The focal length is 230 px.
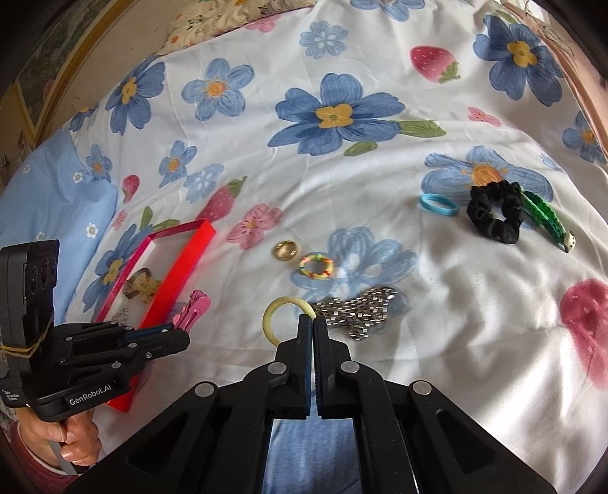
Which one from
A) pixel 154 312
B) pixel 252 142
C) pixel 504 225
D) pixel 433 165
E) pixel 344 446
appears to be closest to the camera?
pixel 344 446

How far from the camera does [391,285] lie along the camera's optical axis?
0.584 ft

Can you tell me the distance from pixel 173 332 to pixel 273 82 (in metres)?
0.525

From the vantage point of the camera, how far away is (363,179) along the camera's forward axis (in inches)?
10.46

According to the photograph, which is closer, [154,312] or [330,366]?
[330,366]

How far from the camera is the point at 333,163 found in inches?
12.26

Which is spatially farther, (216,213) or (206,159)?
(206,159)

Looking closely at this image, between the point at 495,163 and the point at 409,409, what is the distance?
0.317 m

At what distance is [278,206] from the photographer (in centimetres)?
29.8

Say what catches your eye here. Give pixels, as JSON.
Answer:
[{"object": "pale yellow ring", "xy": [283, 317]}, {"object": "blue band", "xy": [439, 205]}, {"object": "silver chain", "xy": [361, 310]}]

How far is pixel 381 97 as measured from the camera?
38.9cm

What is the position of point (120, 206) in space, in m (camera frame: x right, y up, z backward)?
(-0.648, 0.181, -0.594)

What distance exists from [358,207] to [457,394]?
0.199 metres

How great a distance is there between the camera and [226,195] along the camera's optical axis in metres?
0.385

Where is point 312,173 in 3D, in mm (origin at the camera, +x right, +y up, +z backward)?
(5, 120, -310)

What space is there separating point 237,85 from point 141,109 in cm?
29.2

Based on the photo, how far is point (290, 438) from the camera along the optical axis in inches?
4.47

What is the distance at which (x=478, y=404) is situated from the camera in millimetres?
88
